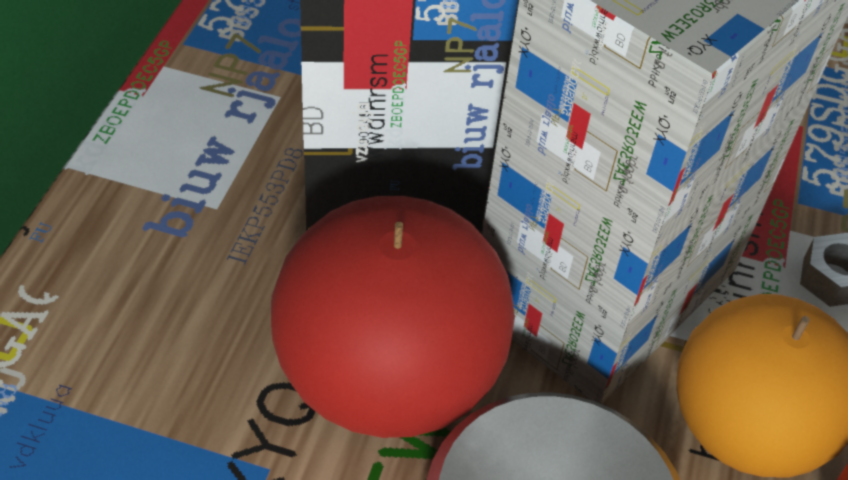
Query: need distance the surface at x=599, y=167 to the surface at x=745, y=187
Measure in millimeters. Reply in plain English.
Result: Somewhere around 76 millimeters.
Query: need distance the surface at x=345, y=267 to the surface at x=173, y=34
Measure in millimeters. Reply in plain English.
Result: Somewhere around 225 millimeters.
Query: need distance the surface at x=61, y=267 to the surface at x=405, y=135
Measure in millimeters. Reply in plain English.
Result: Somewhere around 149 millimeters.
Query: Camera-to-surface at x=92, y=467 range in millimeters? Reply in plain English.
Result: Estimated at 396 millimeters.
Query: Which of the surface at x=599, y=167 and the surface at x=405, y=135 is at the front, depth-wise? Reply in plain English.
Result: Closer: the surface at x=599, y=167
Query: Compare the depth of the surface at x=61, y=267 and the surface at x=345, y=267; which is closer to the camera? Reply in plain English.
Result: The surface at x=345, y=267 is closest.
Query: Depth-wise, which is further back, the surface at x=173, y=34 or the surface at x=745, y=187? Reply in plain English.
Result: The farther one is the surface at x=173, y=34.
